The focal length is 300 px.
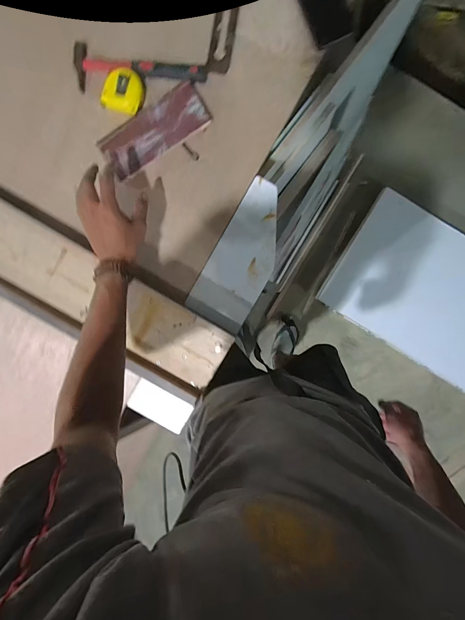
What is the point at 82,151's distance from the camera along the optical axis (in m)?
0.603

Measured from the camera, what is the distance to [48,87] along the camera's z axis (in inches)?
22.75

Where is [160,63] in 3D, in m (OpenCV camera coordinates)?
(-0.133, -0.456, 0.563)

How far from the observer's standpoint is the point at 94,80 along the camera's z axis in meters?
0.563

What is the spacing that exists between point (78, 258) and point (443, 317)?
177.7cm

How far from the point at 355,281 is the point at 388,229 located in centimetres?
31.4

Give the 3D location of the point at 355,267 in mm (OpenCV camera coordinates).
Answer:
(586, -203, 1454)

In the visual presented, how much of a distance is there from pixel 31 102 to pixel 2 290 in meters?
0.365

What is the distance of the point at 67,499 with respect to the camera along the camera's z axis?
0.208 metres

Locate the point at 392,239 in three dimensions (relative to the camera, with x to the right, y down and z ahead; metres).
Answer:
(0.794, -0.351, 1.515)

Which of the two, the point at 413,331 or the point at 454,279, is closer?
the point at 454,279

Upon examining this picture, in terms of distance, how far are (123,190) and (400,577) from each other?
60.1 centimetres

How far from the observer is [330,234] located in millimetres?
1423

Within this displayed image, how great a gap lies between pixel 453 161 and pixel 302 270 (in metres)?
1.072

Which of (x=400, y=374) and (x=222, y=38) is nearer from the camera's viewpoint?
(x=222, y=38)

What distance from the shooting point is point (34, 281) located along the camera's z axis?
22.43 inches

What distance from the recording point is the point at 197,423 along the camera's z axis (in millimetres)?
490

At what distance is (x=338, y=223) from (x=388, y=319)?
65.1 cm

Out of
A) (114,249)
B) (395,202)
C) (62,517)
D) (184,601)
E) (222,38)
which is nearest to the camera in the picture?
(184,601)

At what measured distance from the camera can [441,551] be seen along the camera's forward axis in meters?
0.214

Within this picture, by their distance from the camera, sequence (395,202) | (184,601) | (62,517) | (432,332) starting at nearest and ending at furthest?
1. (184,601)
2. (62,517)
3. (395,202)
4. (432,332)

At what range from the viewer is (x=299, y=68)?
0.566 metres

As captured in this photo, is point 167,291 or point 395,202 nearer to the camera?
point 167,291
